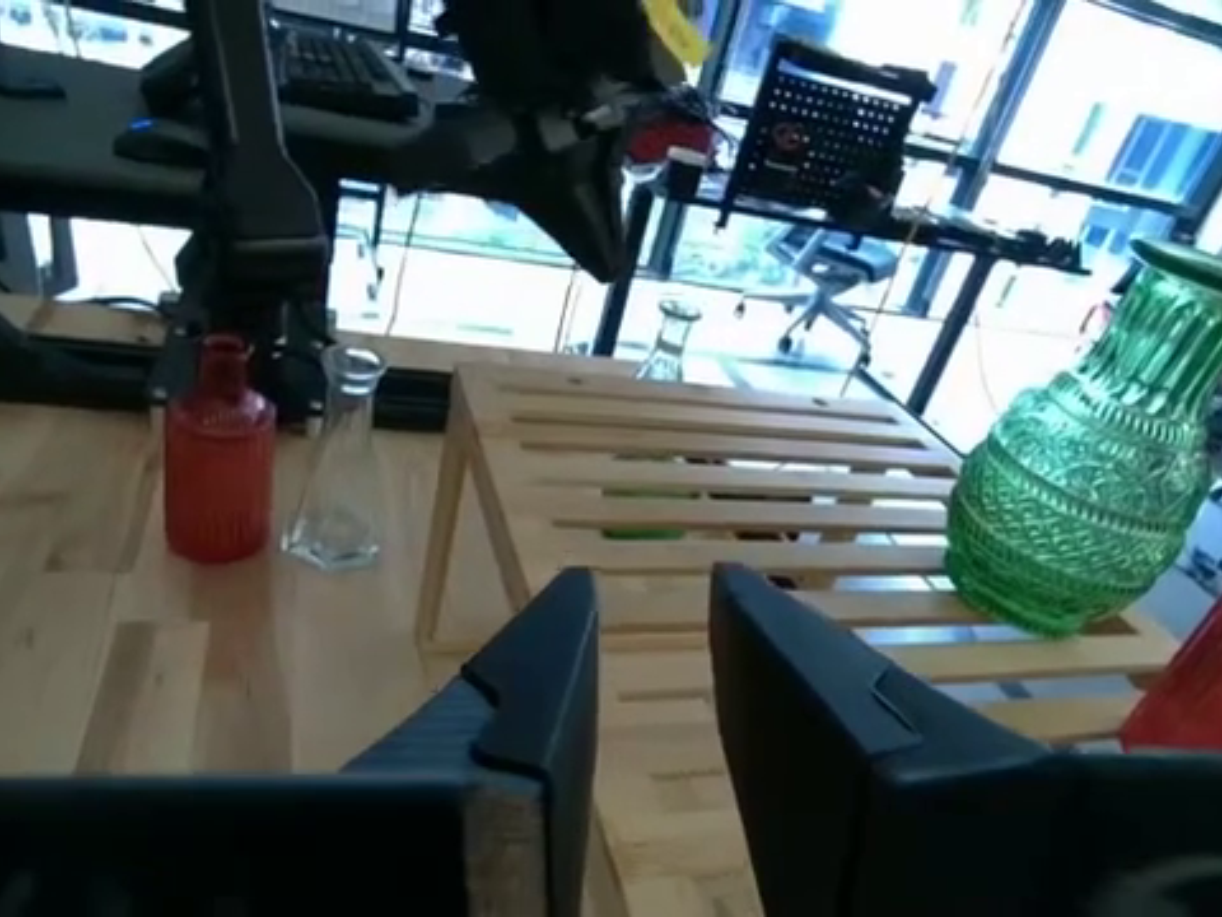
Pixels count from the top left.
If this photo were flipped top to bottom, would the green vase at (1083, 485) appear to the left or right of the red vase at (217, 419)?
Right

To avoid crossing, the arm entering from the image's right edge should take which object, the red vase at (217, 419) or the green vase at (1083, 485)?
The green vase

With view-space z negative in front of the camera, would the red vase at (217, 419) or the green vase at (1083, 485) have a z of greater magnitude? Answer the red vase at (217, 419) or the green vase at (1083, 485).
The red vase

